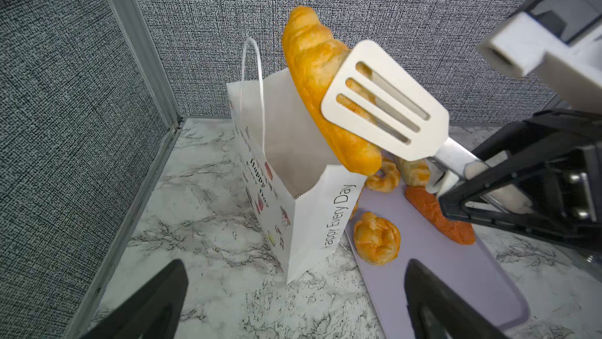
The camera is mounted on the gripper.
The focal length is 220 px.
Prompt: What translation of the gripper, in its own frame, lands the fingertips on the big croissant at (315, 54) in centimetres?
Response: Right: 1.8 centimetres, then up: 7.0 centimetres, then forward: 10.6 centimetres

Prompt: How far is the paper bag at (311, 205) from the end effector fingertips in centimetres?
Response: About 17.2 centimetres

